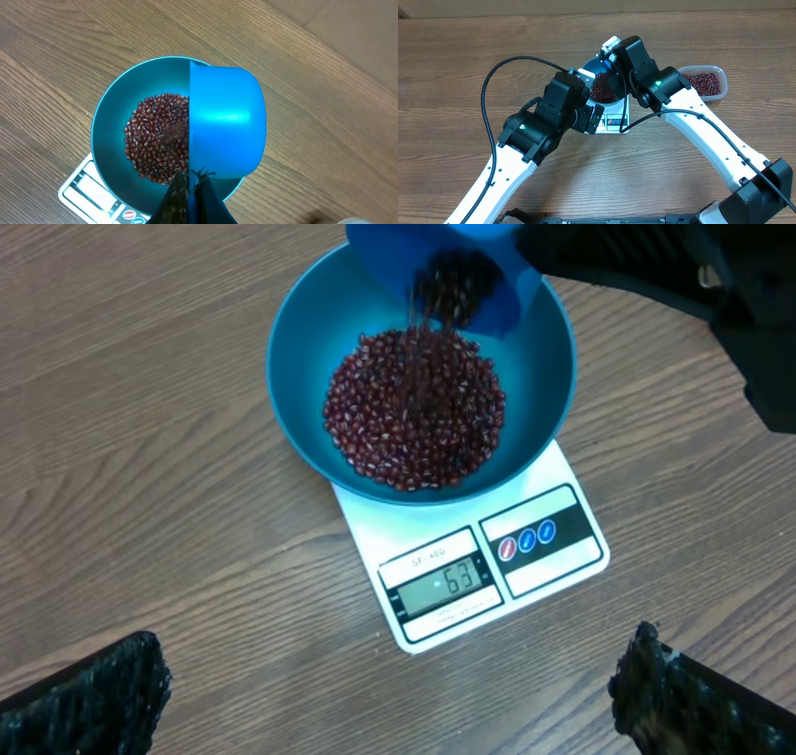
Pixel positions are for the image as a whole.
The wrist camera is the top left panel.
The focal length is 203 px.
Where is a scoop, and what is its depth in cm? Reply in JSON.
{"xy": [227, 121], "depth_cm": 10.5}
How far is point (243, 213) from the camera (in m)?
0.296
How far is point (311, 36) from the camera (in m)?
0.402
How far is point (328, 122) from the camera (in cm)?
35.8
